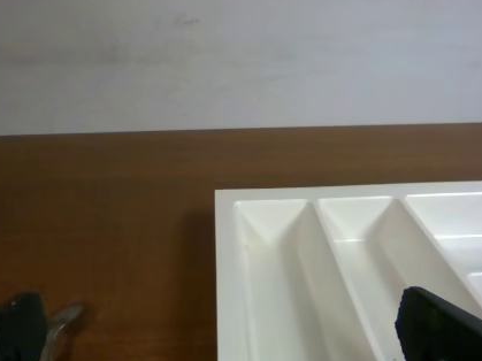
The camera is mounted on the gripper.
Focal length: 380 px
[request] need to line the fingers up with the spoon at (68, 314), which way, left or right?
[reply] The spoon at (68, 314) is positioned to the gripper's left.
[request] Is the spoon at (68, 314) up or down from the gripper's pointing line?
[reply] For pointing at the spoon at (68, 314), the required vertical shift in the gripper's own frame is down.
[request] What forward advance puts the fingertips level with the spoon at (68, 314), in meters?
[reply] Projected onto the approach axis, the distance from the fingertips to the spoon at (68, 314) comes to 0.15 meters.
